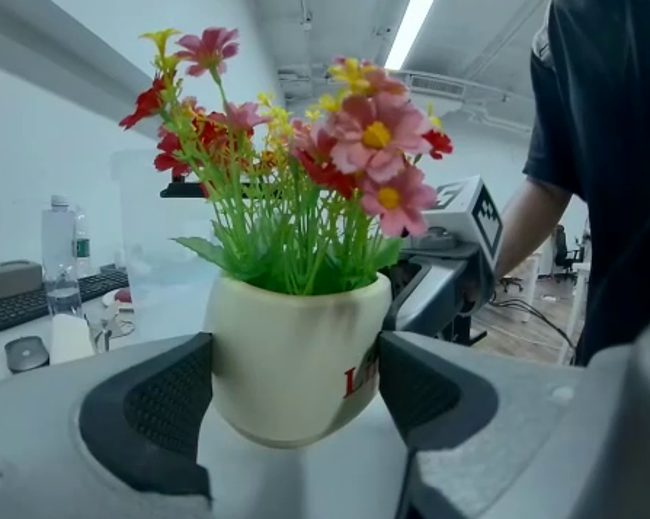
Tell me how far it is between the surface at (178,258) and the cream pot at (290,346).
297 millimetres
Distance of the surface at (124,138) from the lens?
594 millimetres
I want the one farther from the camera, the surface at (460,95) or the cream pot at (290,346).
the surface at (460,95)
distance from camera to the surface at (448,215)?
177 millimetres
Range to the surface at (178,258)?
291 millimetres
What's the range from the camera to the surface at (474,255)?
156 millimetres
